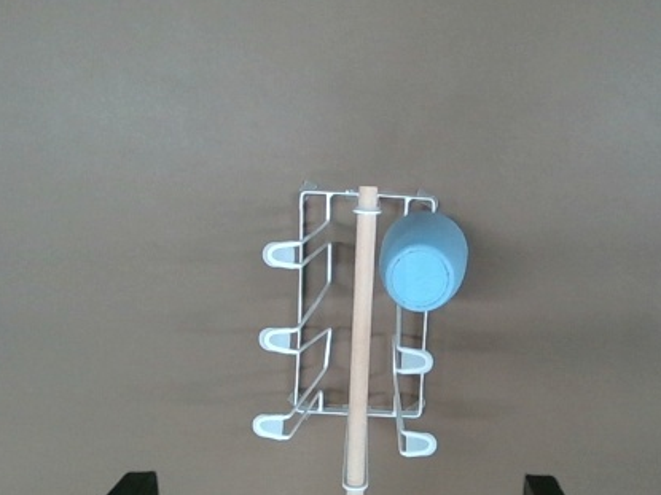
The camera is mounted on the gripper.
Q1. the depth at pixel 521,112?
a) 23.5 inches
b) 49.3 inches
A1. a)

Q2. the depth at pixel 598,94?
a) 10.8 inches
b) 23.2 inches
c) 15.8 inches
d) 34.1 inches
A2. b)

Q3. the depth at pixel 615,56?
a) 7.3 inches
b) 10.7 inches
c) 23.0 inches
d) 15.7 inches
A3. c)

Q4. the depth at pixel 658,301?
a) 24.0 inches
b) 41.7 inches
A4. a)

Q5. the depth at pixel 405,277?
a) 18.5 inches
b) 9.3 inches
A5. a)

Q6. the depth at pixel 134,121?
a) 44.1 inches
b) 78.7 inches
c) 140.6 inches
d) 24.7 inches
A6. d)

